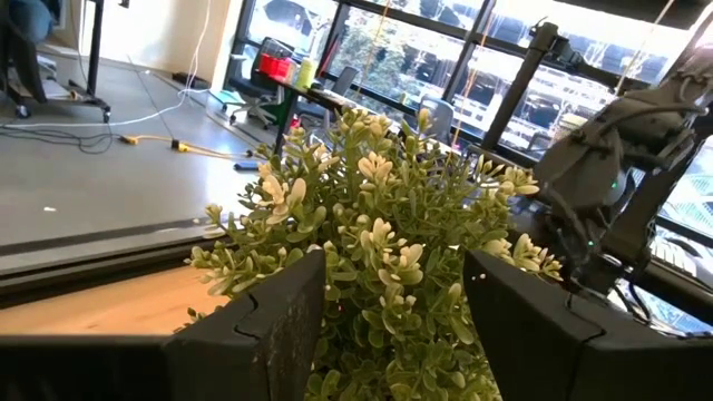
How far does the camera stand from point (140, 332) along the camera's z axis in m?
0.27

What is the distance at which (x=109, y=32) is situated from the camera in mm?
4044

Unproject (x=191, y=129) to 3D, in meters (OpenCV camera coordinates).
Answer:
(-1.759, -0.771, 3.742)

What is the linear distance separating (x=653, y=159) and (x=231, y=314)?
43.5cm

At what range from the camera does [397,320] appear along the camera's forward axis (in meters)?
0.12

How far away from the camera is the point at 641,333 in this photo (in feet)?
0.20

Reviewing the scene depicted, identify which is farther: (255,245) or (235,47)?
(235,47)

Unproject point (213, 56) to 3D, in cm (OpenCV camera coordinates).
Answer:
(-198.6, -200.1, 486.0)

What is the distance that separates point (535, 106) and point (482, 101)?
1.546 ft

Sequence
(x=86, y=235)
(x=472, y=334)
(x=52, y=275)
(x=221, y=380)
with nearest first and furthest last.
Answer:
(x=221, y=380) < (x=472, y=334) < (x=52, y=275) < (x=86, y=235)

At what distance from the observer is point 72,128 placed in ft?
9.20

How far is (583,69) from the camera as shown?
124.1cm

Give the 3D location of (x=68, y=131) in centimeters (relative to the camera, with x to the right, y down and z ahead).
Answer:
(-224.0, -55.2, 274.2)

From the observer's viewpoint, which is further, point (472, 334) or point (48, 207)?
point (48, 207)

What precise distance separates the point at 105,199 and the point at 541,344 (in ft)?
8.49

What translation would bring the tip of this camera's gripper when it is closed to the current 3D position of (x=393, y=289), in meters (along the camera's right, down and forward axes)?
(0.001, 0.009, 0.008)

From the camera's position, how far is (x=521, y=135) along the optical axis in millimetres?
3285

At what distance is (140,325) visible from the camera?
279 millimetres

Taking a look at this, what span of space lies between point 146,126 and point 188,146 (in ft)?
1.60

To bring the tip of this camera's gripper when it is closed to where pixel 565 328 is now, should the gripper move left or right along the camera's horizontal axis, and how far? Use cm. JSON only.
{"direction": "right", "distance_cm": 2.6}

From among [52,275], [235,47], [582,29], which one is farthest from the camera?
[235,47]

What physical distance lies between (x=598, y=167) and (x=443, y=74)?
3611mm

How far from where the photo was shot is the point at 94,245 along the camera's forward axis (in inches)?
69.36

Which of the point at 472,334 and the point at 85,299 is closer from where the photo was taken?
the point at 472,334

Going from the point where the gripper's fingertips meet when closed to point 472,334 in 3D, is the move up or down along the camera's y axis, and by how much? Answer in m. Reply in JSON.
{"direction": "down", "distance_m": 0.027}

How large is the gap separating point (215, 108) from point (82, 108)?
1655 mm

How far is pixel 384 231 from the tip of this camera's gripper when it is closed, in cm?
1.5
